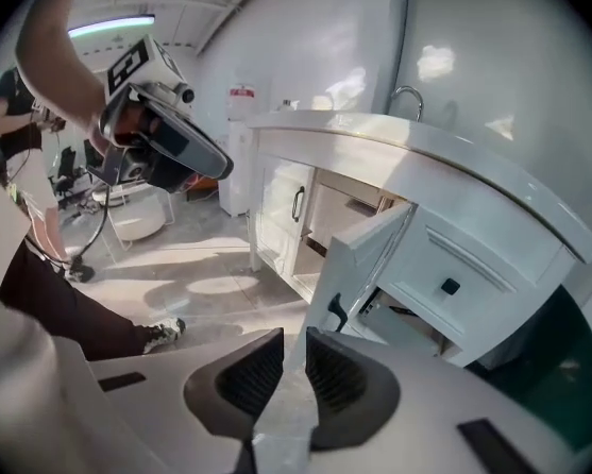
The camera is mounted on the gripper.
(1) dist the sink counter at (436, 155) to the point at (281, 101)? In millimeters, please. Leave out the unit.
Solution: 1227
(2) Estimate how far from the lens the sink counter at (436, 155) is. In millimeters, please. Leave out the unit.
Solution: 209
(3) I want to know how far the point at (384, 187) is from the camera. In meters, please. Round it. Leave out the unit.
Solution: 0.31
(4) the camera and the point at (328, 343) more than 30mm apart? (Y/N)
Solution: Y
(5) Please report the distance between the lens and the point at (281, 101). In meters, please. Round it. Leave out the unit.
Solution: 1.01
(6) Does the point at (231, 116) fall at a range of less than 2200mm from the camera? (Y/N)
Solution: Y
